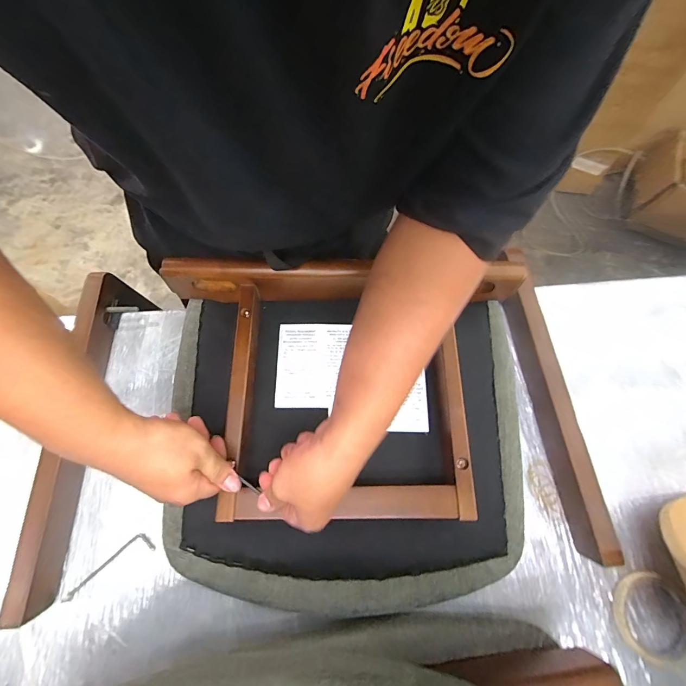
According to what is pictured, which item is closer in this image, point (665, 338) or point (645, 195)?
point (665, 338)

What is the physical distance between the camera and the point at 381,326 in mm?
294

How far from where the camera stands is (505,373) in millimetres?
487

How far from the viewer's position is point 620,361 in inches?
33.44

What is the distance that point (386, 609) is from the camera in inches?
14.93

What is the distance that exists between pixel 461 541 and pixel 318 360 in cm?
29.0

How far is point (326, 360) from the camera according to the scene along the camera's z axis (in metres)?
0.488

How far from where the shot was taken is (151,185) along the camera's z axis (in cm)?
27.4

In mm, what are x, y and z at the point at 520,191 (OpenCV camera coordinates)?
(131, -112, 256)

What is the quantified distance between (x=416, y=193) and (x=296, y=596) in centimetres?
42.8

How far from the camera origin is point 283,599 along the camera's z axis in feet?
1.254

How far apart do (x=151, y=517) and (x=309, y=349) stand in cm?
30.6

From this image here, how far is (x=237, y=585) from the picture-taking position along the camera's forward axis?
397mm

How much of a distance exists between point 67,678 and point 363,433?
472 millimetres

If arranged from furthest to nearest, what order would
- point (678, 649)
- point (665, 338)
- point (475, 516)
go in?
point (665, 338) → point (678, 649) → point (475, 516)

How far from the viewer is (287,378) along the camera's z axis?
19.03 inches

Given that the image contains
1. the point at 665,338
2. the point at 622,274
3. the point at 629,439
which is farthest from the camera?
the point at 622,274

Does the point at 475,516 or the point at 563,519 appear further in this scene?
the point at 563,519

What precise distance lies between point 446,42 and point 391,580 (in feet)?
1.582

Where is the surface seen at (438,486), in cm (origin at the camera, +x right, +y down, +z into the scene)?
(11.2, 16.7, 40.3)

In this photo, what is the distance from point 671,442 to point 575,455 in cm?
22.7

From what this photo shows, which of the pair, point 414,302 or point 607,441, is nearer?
point 414,302

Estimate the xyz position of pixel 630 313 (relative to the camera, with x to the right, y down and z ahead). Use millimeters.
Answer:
(790, -80, 950)
